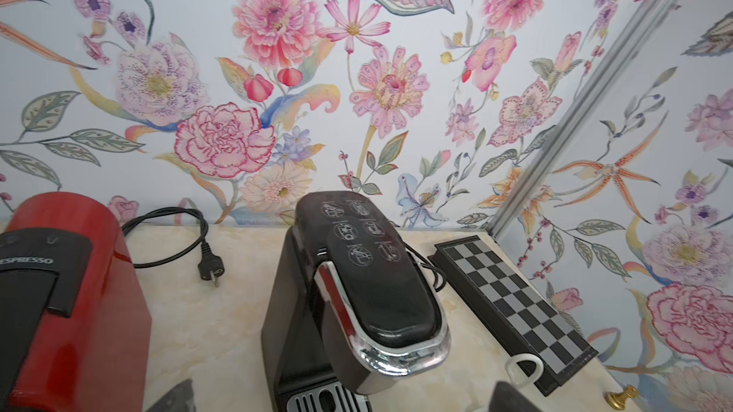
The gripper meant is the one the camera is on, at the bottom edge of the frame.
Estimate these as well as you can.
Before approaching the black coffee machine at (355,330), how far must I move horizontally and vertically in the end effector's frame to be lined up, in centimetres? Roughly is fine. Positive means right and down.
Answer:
[1, 7]
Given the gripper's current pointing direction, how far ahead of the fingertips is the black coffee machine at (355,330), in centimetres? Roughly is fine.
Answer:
10
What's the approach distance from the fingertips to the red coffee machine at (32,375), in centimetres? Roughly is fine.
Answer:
6
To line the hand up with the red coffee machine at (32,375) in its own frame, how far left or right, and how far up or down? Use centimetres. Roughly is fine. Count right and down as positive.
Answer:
[-19, 7]
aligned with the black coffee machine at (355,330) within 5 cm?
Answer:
no
